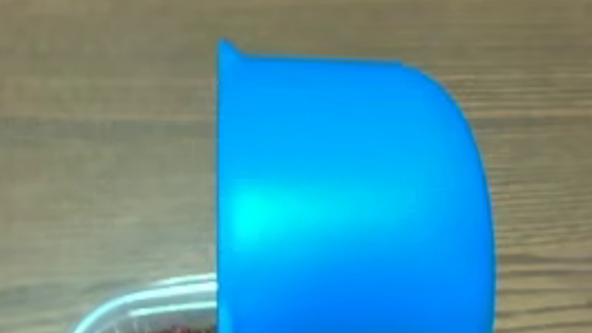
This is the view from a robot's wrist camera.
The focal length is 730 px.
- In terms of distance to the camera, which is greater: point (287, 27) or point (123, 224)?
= point (287, 27)
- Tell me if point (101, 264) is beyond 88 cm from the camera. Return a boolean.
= false
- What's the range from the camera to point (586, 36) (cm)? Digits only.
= 47.4
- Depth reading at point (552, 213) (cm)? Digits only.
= 41.7
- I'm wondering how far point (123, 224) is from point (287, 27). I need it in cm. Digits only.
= 15.8
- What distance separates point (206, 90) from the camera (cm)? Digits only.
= 42.2
